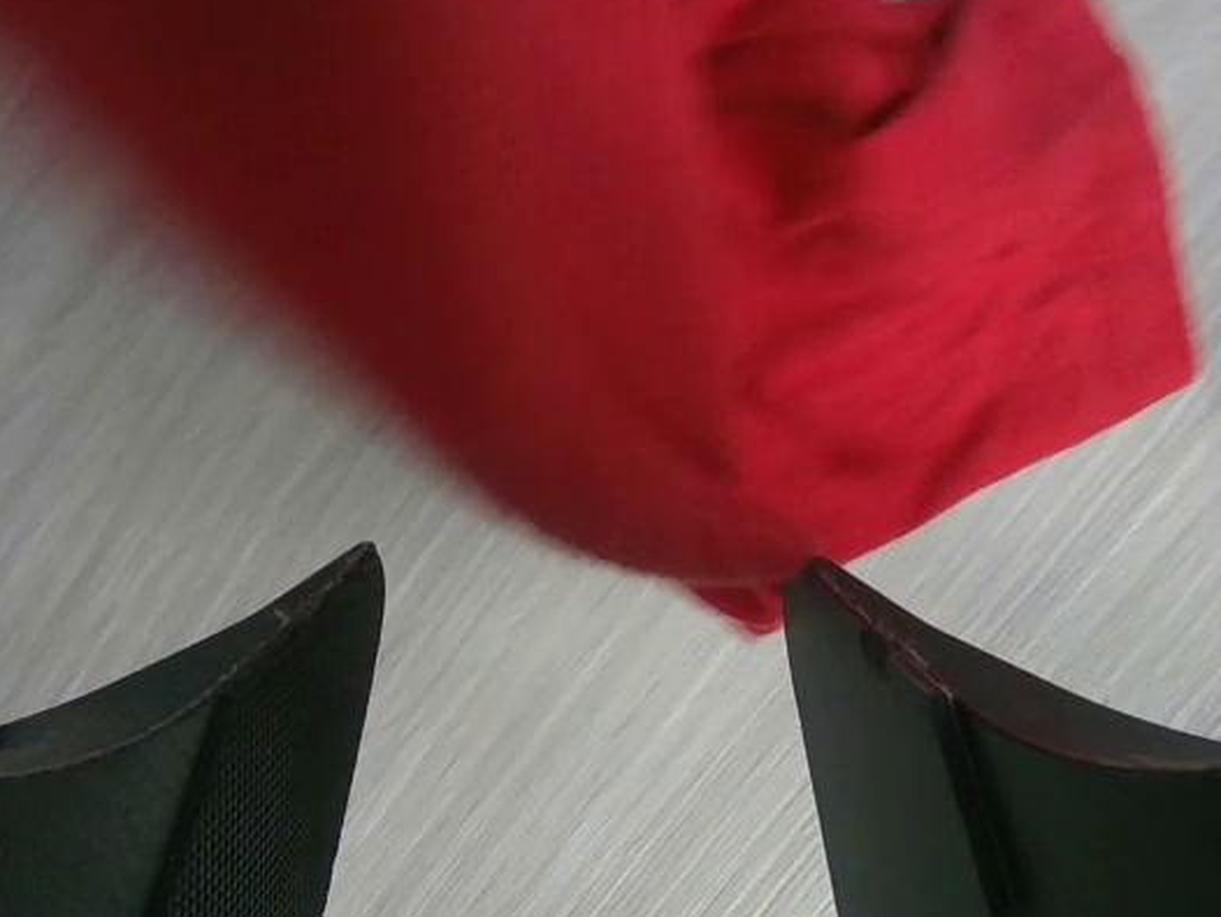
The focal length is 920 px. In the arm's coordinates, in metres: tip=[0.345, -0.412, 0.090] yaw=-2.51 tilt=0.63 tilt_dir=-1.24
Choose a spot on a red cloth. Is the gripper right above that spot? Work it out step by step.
Red cloth: at (739, 256)
Spot straight below the gripper: (530, 452)
Offset right in the picture ≈ 0.049 m
Offset up in the picture ≈ 0.045 m
Picture right, in the arm's axes = (cos(yaw), sin(yaw)) = (cos(-2.51), sin(-2.51)) = (-0.807, -0.590)
Picture up, in the arm's axes = (-sin(yaw), cos(yaw)) = (0.590, -0.807)
Move = offset right × picture right + offset up × picture up = 0.049 × (-0.807, -0.590) + 0.045 × (0.590, -0.807) = (-0.013, -0.065) m
New position = tip + move = (0.345, -0.412) + (-0.013, -0.065) = (0.332, -0.477) m
Distance to move = √((-0.013)² + (-0.065)²) = 0.066 m
Lined up (within 0.02 m)? 0.066 ≥ 0.02, so no
